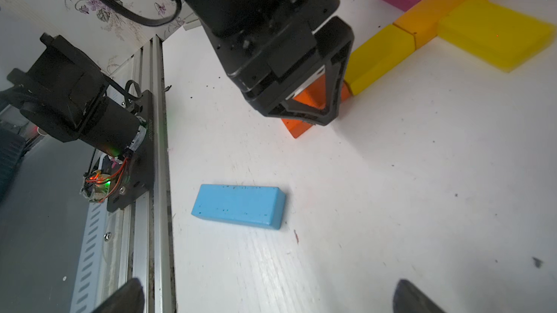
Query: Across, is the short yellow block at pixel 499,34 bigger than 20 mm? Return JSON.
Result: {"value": true}
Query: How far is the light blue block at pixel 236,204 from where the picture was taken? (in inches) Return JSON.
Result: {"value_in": 8.4}
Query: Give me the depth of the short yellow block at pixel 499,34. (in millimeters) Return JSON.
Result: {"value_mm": 169}
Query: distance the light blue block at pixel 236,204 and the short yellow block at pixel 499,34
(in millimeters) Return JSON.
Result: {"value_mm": 219}
